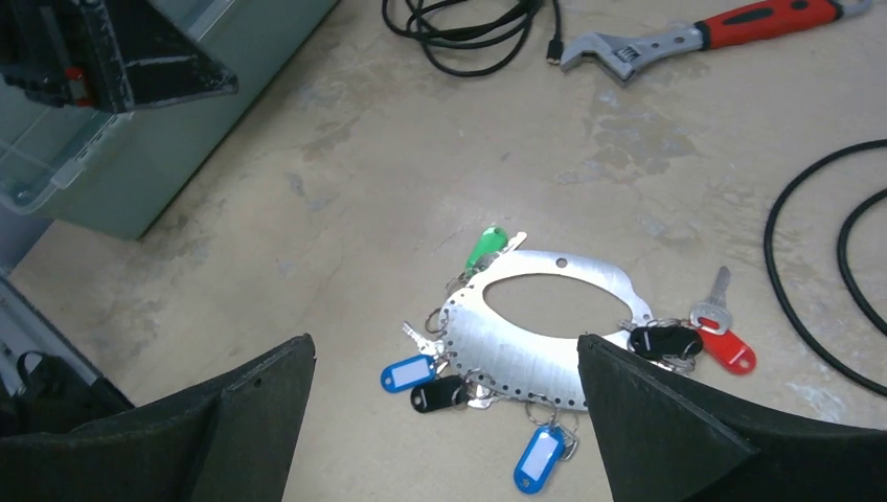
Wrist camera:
To move the red-tagged key near 728,349 to the centre of the picture, should it be slid right or left? -> left
From the camera's viewpoint, on which side of the blue key near 411,371 is the red-tagged key near 728,349 located: left or right? -> right
